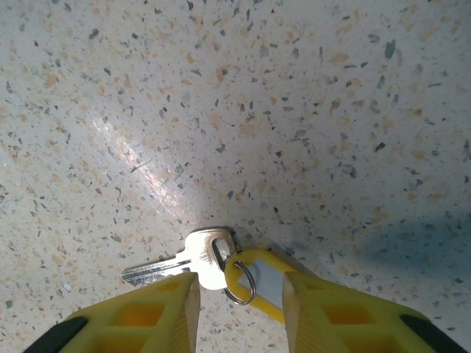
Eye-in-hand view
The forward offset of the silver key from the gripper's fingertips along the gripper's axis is 2 cm.
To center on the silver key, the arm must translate left.
